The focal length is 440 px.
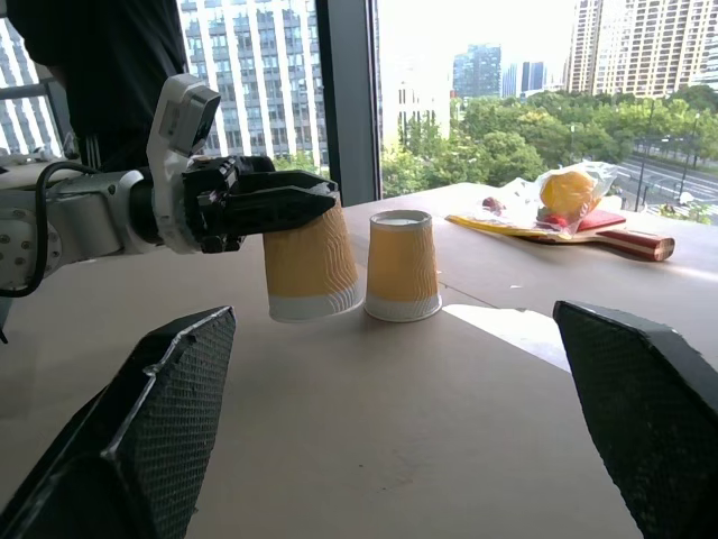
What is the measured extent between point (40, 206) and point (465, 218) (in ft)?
1.767

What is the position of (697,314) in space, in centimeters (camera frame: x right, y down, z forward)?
(29.6, 3.8, 38.0)

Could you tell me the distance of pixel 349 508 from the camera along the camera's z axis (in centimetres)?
22.7

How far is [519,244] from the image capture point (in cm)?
58.1

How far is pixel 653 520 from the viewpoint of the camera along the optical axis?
6.9 centimetres

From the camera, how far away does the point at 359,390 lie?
31.4 centimetres

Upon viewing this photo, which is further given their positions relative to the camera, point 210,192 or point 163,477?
point 210,192

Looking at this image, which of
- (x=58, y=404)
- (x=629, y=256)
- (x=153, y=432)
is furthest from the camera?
(x=629, y=256)

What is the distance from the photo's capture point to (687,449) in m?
0.062

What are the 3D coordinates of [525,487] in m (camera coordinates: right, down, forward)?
(0.088, 0.109, 0.225)

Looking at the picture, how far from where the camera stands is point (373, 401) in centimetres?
30.3

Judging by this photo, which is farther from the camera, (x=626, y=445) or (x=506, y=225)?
(x=506, y=225)

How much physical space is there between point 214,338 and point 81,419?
0.104 ft

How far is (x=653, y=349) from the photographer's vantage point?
7.0 centimetres

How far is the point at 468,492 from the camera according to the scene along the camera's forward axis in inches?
8.96

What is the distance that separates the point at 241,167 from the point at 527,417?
0.245 meters

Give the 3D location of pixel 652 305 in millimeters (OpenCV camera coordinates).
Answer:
(271, 32, 401)

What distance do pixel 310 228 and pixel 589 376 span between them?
0.238 meters

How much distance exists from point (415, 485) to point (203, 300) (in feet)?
1.030

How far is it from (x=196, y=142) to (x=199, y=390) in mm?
250

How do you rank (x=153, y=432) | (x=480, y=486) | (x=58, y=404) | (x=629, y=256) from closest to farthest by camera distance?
(x=153, y=432), (x=480, y=486), (x=58, y=404), (x=629, y=256)

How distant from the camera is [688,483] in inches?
2.43

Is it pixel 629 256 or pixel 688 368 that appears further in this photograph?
pixel 629 256
